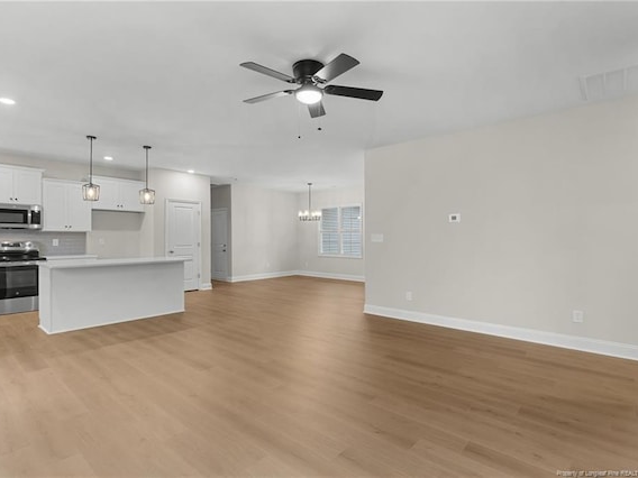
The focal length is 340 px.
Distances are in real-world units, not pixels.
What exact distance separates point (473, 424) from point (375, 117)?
3.34 metres

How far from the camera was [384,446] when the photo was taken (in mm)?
2092

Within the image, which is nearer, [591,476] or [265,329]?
[591,476]

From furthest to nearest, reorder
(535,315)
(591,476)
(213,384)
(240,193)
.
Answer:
(240,193)
(535,315)
(213,384)
(591,476)

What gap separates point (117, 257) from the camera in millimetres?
7129

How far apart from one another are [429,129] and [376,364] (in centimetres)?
315

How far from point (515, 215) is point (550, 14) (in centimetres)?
254

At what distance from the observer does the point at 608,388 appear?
2.89 metres

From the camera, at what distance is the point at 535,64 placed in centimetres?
292

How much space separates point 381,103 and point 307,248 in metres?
7.94

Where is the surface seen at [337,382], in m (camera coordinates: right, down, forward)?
(0.16, 1.25, 3.01)

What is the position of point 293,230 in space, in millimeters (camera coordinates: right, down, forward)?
(-858, -288, 11583)

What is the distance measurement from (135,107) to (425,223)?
4.04m

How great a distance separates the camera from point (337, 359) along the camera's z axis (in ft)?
11.7

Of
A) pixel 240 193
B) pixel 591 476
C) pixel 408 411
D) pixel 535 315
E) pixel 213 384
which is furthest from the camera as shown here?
pixel 240 193

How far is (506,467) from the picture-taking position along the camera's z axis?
1895 millimetres

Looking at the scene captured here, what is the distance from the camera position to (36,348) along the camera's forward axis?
3881mm

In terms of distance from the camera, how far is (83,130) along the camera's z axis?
4.68 meters

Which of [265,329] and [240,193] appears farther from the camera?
[240,193]

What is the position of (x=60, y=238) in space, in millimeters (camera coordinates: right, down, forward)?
(-4874, -13, 6443)

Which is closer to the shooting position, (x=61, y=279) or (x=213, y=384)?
(x=213, y=384)

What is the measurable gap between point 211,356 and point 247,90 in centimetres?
279

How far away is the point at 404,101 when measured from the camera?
12.2 feet
